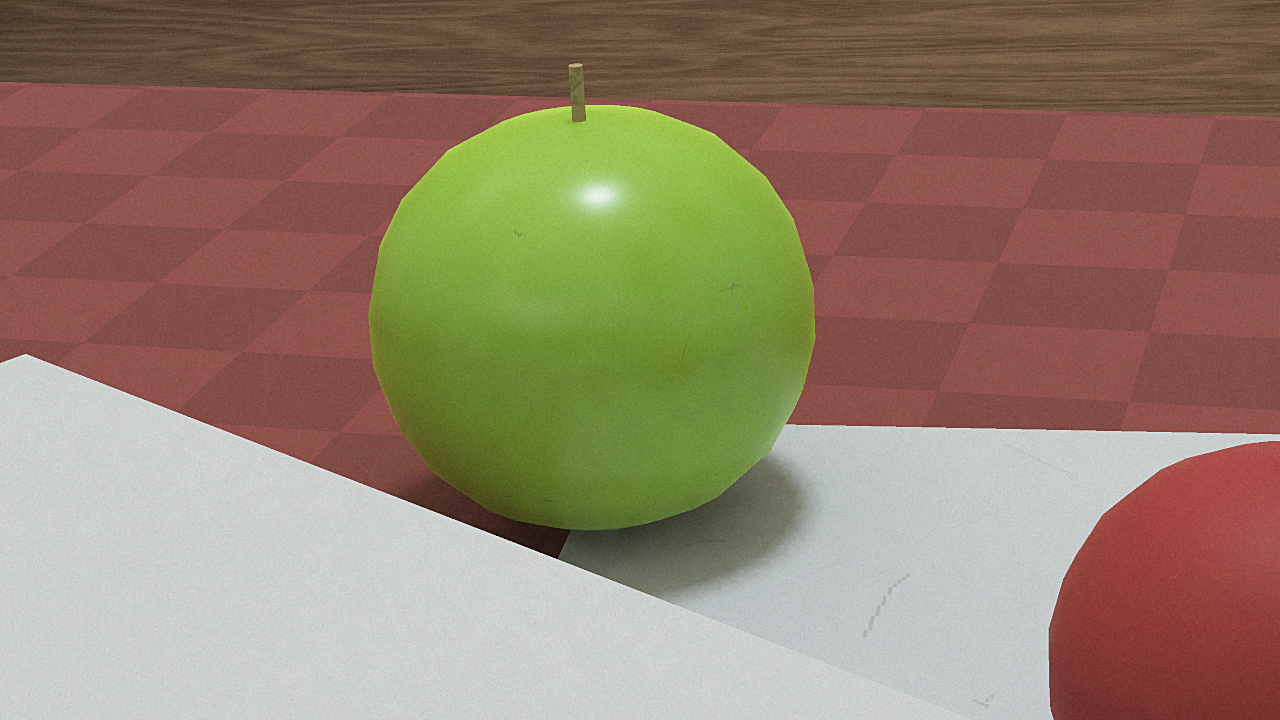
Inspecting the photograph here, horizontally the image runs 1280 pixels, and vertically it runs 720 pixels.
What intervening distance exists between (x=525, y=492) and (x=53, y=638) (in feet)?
0.436

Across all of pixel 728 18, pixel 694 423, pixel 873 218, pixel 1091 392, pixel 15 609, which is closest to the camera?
pixel 15 609

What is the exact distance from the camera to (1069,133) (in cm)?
72.6

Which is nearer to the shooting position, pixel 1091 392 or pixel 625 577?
pixel 625 577

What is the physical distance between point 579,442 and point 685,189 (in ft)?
0.157

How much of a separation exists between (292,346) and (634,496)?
154 millimetres

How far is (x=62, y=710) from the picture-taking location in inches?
13.53

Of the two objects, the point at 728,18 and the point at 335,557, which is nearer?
the point at 335,557

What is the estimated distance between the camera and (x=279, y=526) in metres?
0.391

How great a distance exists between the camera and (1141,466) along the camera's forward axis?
52.1 cm

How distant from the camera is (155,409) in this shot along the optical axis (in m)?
0.435

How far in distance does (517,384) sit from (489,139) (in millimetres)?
50

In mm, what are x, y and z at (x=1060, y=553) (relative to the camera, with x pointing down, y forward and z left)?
(35, 488, -75)

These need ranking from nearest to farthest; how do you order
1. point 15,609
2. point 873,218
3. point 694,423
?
point 15,609, point 694,423, point 873,218

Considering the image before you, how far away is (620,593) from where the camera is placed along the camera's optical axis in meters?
0.365

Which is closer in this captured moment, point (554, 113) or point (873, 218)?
point (554, 113)

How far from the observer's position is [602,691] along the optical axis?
1.117 feet

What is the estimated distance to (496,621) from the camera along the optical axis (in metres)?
0.360

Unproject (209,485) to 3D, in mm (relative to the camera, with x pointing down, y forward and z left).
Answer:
(19, 406, 64)

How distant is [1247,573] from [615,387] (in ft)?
0.462

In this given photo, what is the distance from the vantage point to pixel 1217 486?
37.0 cm

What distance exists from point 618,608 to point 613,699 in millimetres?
25

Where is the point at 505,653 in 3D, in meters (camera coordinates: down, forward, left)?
(0.038, 0.351, 0.017)
